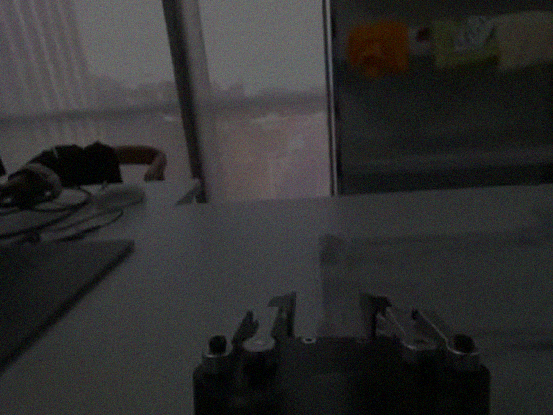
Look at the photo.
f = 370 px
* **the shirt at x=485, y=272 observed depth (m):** 0.41
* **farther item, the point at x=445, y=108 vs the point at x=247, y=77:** point at x=247, y=77
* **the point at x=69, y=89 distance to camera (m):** 1.93
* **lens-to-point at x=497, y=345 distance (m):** 0.30
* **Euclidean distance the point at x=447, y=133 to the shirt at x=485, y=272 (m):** 1.25
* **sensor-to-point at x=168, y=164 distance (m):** 1.99
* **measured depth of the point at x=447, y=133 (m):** 1.50
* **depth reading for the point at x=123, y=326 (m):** 0.39
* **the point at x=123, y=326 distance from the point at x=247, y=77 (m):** 1.55
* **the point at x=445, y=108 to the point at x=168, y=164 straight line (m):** 1.37
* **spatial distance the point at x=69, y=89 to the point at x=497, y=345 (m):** 2.15
